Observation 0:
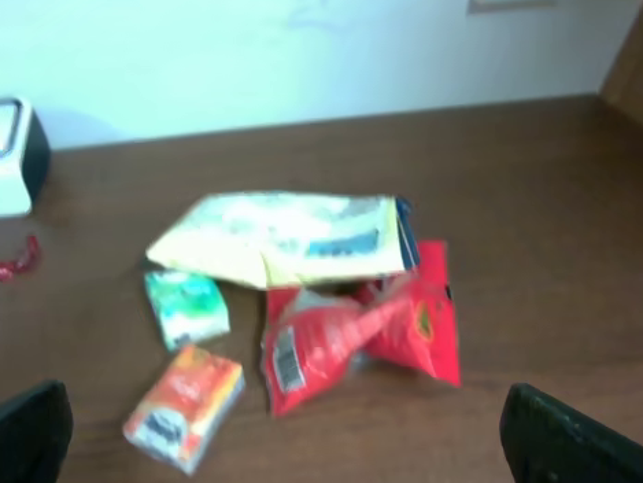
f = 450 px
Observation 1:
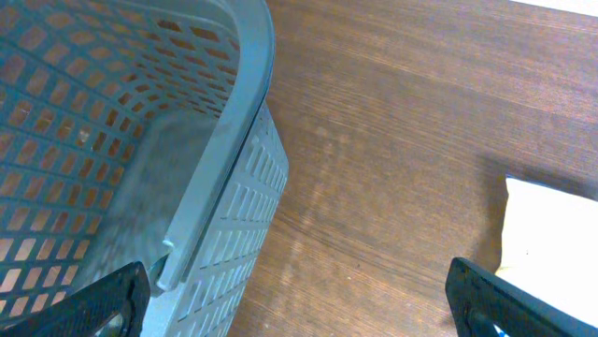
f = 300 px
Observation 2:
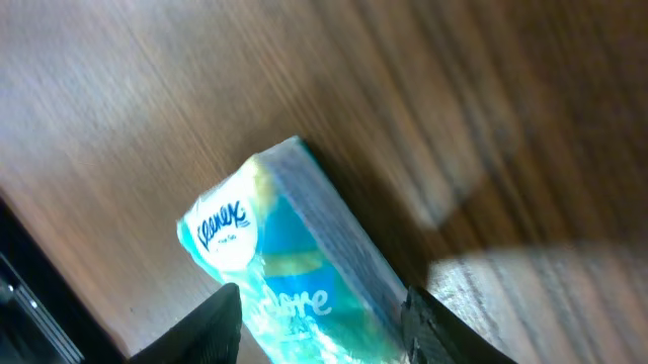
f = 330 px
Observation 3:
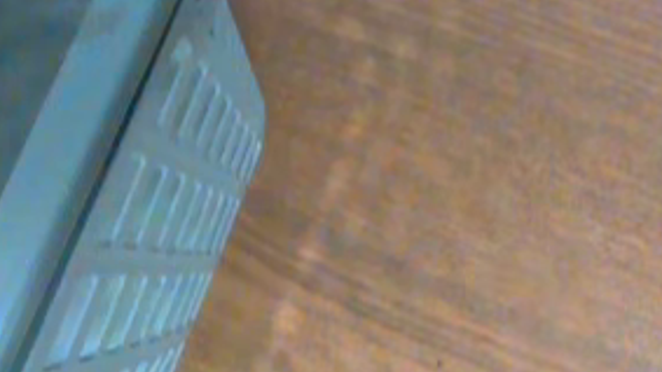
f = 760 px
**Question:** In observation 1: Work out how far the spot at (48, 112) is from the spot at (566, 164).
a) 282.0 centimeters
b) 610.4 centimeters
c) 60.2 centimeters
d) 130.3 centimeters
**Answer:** c

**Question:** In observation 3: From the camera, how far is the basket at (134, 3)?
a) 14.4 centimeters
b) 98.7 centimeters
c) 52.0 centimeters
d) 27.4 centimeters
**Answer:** a

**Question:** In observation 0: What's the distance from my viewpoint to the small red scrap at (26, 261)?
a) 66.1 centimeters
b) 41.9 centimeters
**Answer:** b

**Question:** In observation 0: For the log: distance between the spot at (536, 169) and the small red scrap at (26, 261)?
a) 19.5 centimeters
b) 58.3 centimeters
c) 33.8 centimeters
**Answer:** b

